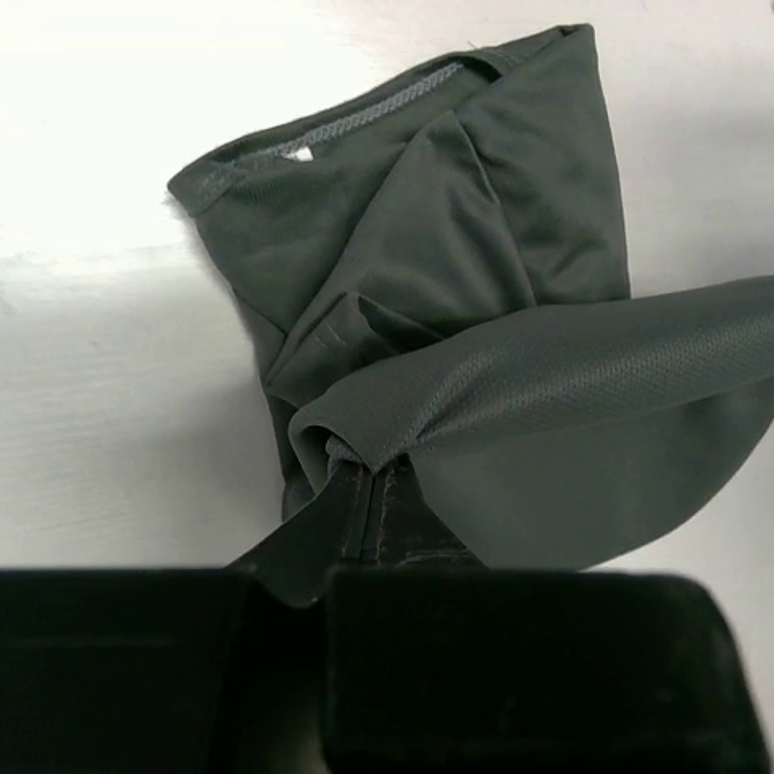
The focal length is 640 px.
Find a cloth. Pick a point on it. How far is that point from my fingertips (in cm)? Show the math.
Where the fingertips would meet: at (379, 464), depth ≈ 14.9 cm
Cloth: at (416, 241), depth ≈ 24.1 cm
Ahead = object depth - fingertip depth = 24.1 - 14.9 = 9.2 cm
Right of the fingertips ≈ 1.1 cm
Down from the fingertips ≈ -7.5 cm
Distance = √(ahead² + right² + down²) = √(9.2² + 1.1² + (-7.5)²) = 11.9 cm
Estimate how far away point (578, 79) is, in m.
0.25
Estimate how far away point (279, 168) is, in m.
0.22
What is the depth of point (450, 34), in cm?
24.0
